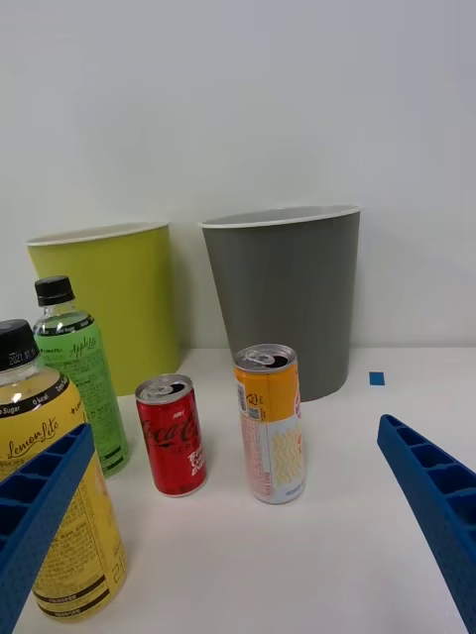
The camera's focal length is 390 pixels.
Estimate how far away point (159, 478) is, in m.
0.352
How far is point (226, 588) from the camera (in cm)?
27.4
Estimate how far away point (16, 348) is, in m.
0.223
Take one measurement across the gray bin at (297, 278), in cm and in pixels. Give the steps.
Physical size ≈ 16.5 cm
Opposite edges: (221, 308), (353, 301)
Size in the image = √((353 - 221)² + (308 - 301)²) = 132 px
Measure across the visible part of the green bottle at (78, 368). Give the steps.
Physical size ≈ 20.9 cm
Opposite edges: (48, 278), (113, 474)
Size in the image = √((113 - 48)² + (474 - 278)²) = 206 px
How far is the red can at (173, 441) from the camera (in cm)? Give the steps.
Physical size ≈ 11.2 cm
Opposite edges: (160, 375), (184, 495)
Size in the image = √((184 - 160)² + (495 - 375)²) = 122 px
Distance from the camera = focal length × physical size / size in the image = 390 × 11.2 / 122 = 35.8 cm
